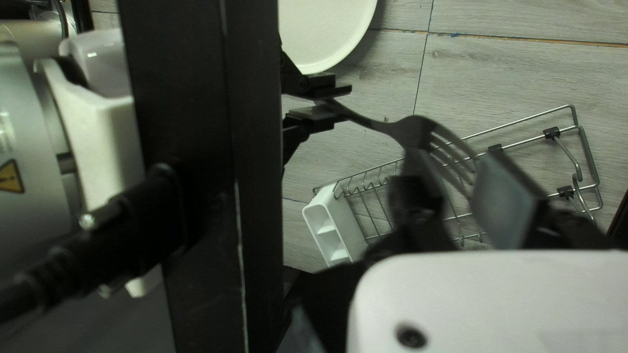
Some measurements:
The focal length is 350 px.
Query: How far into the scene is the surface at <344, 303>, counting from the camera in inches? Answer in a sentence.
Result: The surface at <344, 303> has a depth from the camera of 4 in.
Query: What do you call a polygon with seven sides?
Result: A heptagon
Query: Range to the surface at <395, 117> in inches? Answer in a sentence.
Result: Seen from the camera, the surface at <395, 117> lies at a depth of 22 in.
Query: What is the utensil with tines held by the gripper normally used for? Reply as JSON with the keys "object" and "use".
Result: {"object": "fork", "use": "picking up and eating food"}
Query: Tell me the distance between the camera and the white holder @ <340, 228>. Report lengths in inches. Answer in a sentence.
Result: The distance from the camera to the white holder @ <340, 228> comes out to 22 in.
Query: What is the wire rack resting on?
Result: The wire rack is resting on a grey wood-look surface.
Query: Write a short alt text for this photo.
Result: Robot grippers holding a fork above a wire rack
